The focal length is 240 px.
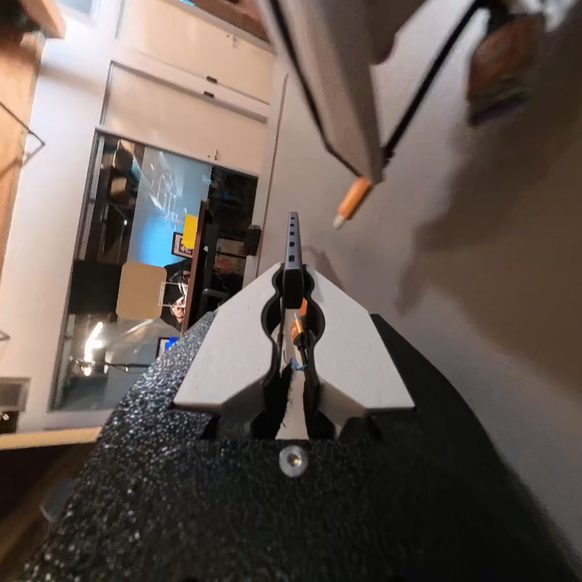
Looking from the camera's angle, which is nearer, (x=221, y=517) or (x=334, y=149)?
(x=221, y=517)

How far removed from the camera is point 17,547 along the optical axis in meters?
1.745

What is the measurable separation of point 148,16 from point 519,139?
18.017 feet

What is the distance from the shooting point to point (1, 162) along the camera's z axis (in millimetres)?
2846

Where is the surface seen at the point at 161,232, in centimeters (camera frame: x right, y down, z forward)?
(-190.2, -85.9, 357.5)

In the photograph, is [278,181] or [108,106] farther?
[108,106]

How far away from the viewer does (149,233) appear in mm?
3525

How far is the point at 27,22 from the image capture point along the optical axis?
2.847m

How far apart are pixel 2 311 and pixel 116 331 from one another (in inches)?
46.65

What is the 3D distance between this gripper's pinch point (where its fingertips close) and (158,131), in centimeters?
450.3

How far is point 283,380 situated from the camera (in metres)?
0.241

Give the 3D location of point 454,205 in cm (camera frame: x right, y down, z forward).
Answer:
(6.5, -3.4, 9.8)

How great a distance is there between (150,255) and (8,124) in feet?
6.688

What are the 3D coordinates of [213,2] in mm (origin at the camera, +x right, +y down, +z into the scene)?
(-796, -2958, 2501)

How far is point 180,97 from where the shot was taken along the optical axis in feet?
11.869

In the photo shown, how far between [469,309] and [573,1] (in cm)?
9.5

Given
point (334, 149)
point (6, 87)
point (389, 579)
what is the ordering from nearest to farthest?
point (389, 579) → point (334, 149) → point (6, 87)

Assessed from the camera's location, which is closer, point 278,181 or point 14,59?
point 278,181

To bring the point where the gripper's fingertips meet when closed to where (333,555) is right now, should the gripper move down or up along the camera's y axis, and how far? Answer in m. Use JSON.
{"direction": "down", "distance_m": 0.057}

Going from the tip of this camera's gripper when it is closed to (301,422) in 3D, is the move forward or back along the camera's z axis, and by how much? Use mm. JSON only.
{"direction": "forward", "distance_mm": 44}

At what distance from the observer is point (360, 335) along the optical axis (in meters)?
0.086

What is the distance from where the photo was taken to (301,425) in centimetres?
19.6

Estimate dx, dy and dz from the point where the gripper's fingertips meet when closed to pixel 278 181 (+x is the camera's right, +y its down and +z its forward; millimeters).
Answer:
(-20, -164, 248)

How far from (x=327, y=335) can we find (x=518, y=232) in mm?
68

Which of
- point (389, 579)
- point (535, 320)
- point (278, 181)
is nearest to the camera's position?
point (389, 579)

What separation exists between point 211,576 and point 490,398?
84 millimetres

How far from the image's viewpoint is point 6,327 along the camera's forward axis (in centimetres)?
293.6
